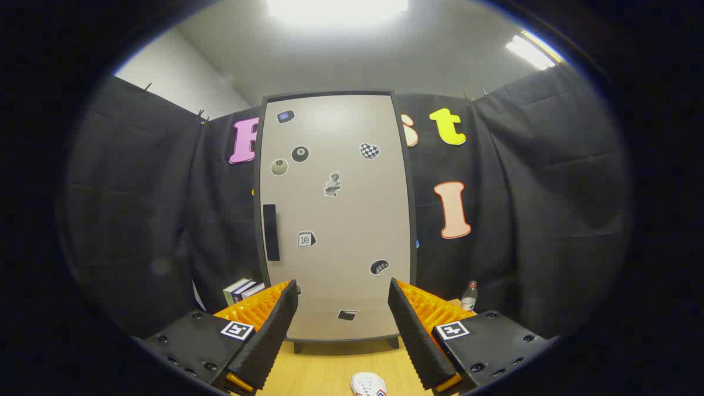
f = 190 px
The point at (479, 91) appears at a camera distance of 81 cm.
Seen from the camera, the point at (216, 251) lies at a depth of 83 cm.
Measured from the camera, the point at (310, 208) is 43 cm away.
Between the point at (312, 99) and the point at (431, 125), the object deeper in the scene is the point at (431, 125).
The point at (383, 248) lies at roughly 42 cm from the camera.
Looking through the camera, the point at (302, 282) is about 40 cm away.
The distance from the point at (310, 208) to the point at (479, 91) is 125 cm.
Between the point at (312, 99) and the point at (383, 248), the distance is 48 cm.
